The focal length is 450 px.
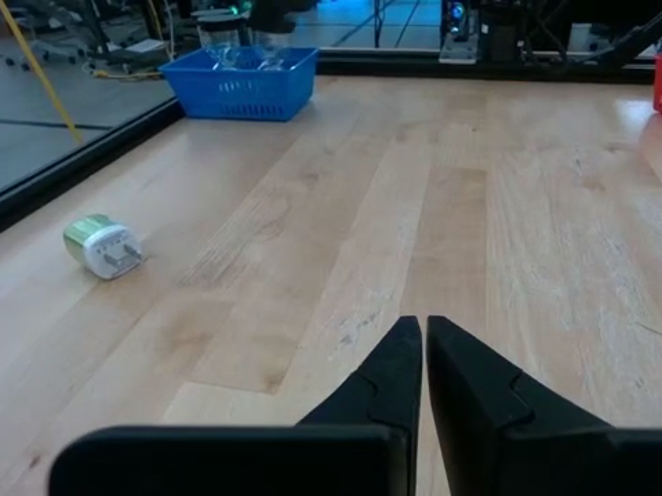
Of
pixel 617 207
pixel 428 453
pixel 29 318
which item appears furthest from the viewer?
pixel 617 207

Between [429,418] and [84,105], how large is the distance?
3.725 metres

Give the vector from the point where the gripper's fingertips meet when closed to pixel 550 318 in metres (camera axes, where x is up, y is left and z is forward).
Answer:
(-0.018, -0.096, 0.120)

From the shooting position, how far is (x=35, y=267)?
31.1cm

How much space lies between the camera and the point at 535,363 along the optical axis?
206mm

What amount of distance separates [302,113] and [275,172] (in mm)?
153

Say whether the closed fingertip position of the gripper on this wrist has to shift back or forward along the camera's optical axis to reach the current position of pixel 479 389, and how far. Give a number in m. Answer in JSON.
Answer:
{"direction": "back", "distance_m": 0.041}

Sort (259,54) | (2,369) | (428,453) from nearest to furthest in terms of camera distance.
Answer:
1. (428,453)
2. (2,369)
3. (259,54)

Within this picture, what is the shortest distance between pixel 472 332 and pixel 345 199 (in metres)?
0.163

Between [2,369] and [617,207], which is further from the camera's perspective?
[617,207]

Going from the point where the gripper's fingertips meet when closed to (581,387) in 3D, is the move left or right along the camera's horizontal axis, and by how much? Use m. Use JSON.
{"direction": "right", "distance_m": 0.093}

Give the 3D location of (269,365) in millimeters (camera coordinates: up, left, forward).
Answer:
(-58, 29, 222)

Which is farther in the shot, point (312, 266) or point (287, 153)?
point (287, 153)

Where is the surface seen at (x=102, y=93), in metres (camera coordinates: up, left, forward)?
(1.151, 1.680, 3.497)

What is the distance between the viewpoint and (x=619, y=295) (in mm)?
237

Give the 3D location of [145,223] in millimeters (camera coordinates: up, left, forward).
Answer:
(18, 136, 347)

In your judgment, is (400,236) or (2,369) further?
(400,236)

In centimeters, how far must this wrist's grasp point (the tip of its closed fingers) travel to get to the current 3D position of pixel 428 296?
14.8

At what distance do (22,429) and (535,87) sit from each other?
0.595 m

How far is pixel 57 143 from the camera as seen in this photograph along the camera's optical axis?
9.102 ft

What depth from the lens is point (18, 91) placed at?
3.668 m

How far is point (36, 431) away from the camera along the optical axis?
20.5 centimetres

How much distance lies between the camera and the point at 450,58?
60.7cm

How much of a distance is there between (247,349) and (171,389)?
0.039 meters

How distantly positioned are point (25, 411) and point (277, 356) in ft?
0.374

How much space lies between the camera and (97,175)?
16.71 inches

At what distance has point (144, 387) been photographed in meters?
0.219
